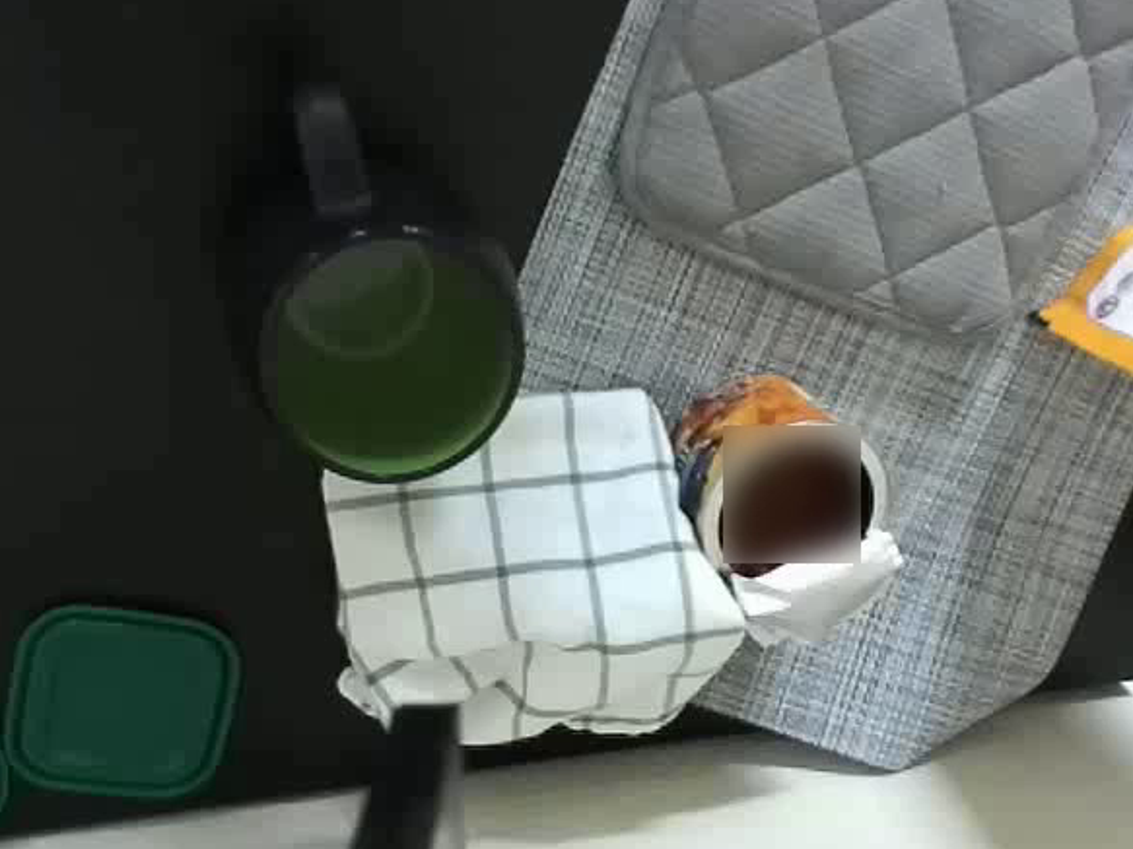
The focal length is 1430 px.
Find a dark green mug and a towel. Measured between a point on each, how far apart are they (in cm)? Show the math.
Dark green mug: at (379, 286), depth ≈ 46.3 cm
Towel: at (535, 601), depth ≈ 58.7 cm
Difference in the image plane ≈ 11.3 cm
Depth difference = 58.7 - 46.3 = 12.4 cm
Total distance = sqrt(difference in the image plane^2 + depth difference^2) = sqrt(11.3^2 + 12.4^2) = 16.8 cm
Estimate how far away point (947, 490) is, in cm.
67.7
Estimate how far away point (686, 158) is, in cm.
56.5
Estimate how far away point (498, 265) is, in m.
0.484
